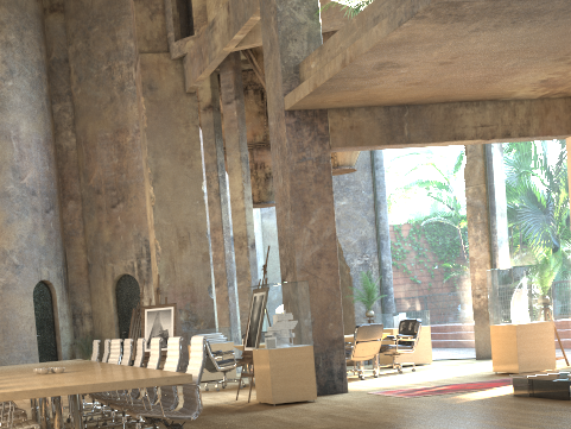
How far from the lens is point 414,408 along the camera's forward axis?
11.4m

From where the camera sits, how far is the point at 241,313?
20.4 m

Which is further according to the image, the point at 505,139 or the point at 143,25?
the point at 143,25

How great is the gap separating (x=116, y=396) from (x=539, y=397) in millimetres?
4580

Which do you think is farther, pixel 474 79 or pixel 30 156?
pixel 30 156

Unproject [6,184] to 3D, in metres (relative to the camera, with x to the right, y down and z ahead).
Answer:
(-7.10, -0.79, 26.57)

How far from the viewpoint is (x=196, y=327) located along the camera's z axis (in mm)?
20884

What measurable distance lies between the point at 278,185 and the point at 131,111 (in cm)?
1378

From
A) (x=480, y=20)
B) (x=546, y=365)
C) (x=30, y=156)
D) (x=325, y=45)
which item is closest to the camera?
(x=480, y=20)

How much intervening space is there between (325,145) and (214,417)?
434 cm

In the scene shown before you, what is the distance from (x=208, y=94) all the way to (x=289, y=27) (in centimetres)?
805

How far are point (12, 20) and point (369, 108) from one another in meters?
15.4

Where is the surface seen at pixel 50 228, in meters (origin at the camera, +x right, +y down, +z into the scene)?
(-6.22, 0.34, 27.59)

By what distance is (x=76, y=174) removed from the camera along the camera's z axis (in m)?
28.9

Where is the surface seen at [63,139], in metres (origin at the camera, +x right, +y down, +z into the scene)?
(-6.08, -2.05, 28.92)

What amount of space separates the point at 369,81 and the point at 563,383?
4417 millimetres

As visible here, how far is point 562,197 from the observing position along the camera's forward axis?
36801mm

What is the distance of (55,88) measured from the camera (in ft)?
95.2

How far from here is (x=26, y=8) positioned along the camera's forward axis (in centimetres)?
2801

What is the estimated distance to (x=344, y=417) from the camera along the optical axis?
35.9ft

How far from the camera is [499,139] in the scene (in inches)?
607

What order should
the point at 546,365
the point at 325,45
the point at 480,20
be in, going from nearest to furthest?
the point at 480,20
the point at 325,45
the point at 546,365

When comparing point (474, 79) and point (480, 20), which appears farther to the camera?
point (474, 79)
